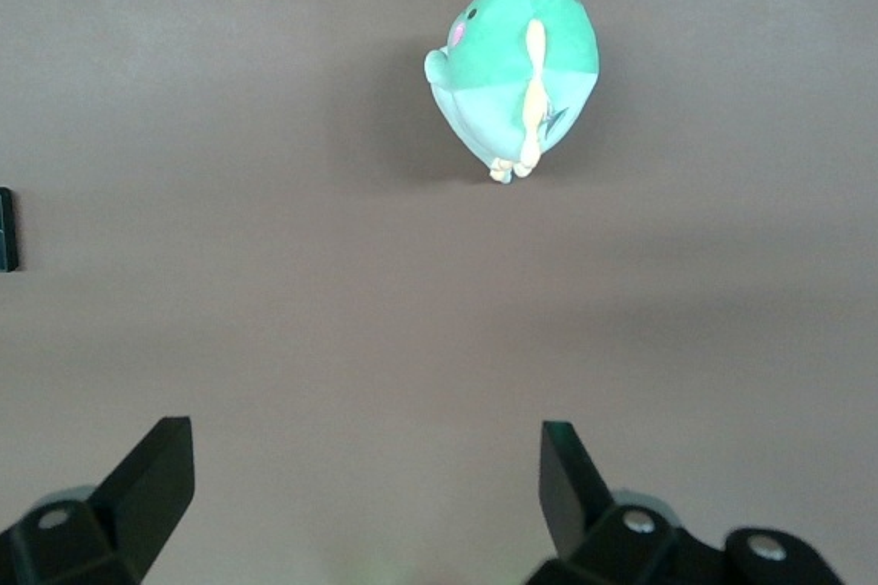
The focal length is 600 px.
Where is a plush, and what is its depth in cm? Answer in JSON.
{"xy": [515, 74], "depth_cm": 38.5}
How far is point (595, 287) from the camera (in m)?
0.59
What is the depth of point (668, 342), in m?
0.60
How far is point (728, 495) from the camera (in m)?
0.62
